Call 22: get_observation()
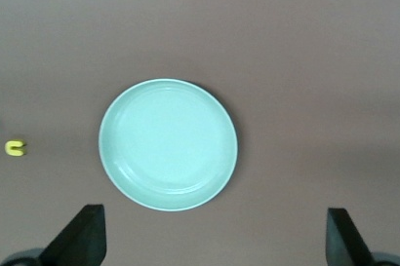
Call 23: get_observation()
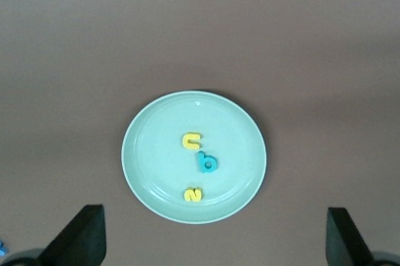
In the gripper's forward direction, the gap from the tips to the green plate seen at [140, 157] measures 36.3cm.
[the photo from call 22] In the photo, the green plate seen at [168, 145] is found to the left of the gripper.
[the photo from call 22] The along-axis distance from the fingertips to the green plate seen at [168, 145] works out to 39.0cm.
